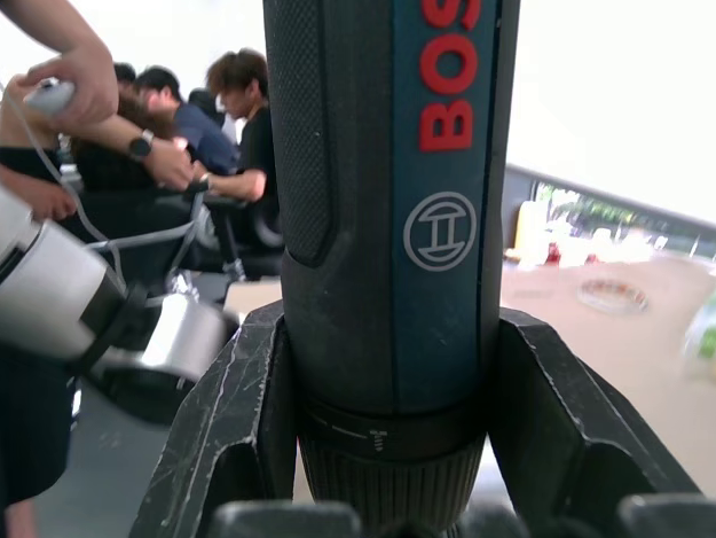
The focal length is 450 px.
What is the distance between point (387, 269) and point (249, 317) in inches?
1.34

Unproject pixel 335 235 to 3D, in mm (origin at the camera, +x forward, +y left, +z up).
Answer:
(62, 3, 5)

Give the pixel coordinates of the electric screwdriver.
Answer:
(390,209)

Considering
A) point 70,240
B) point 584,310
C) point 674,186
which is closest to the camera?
point 70,240

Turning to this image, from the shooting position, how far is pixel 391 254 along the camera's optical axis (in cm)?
6.1

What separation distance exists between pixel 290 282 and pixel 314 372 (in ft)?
0.050

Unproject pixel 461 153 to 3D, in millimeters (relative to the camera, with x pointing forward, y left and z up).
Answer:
(60, -14, 15)

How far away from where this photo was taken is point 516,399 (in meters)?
0.073

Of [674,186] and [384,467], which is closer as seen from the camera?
[384,467]

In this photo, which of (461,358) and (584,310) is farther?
(584,310)

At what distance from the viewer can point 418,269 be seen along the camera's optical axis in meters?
0.063

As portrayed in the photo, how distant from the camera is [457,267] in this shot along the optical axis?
6.4 cm

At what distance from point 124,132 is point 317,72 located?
98.9 centimetres

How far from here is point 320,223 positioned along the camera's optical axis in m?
0.063

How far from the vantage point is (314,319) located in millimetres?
69

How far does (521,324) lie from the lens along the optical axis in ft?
0.247

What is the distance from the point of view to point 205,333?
278 mm

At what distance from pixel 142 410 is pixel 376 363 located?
23.7cm
